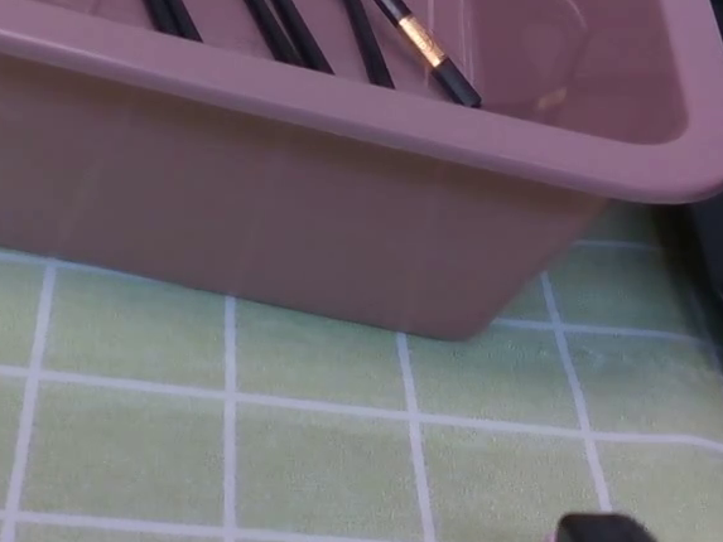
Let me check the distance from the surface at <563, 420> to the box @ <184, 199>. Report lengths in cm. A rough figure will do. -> They're about 12 centimeters apart.
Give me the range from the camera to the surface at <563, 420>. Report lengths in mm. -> 315 millimeters or so.
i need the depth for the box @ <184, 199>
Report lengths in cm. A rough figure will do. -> Close to 27 centimeters.
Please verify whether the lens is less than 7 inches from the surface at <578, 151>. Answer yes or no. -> No.
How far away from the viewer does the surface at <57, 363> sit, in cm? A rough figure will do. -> 28 centimeters or so.
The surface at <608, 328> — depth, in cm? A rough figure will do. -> 35 centimeters.
